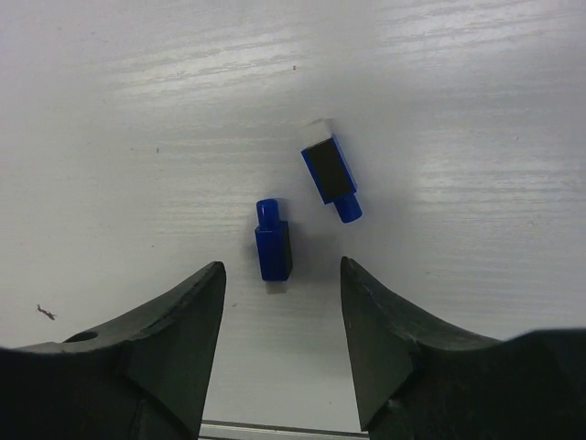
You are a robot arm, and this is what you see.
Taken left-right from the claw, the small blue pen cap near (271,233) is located 0.4 centimetres to the left.
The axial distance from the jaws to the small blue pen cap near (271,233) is 0.9 centimetres.
